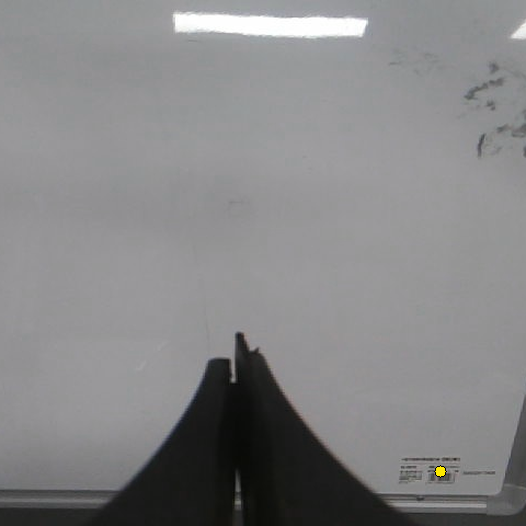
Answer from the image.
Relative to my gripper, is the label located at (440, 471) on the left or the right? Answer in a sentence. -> To center on the label located at (440, 471), the arm must translate right.
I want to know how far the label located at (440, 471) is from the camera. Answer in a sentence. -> The label located at (440, 471) has a depth from the camera of 42.6 centimetres.
